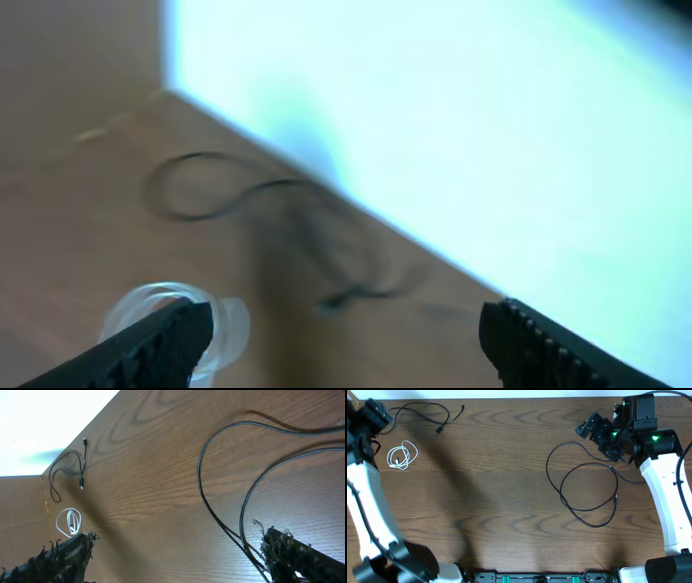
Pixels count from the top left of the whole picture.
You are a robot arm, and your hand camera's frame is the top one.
Tell me the horizontal and vertical moves to align the end effector with the white coil at (222, 323). (in cm)
Left 14.2 cm; down 23.1 cm.
Along the gripper's forward direction, how far do the fingertips have left to the white coil at (222, 323) in cm?
21.9 cm.
